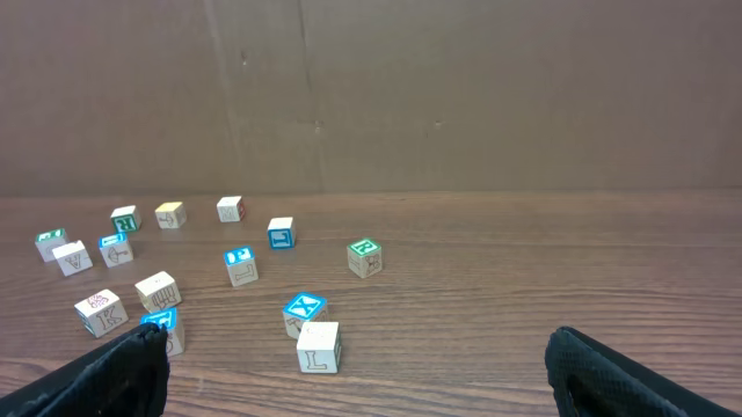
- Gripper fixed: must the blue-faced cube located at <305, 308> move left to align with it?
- no
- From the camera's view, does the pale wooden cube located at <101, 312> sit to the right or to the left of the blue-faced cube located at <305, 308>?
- left
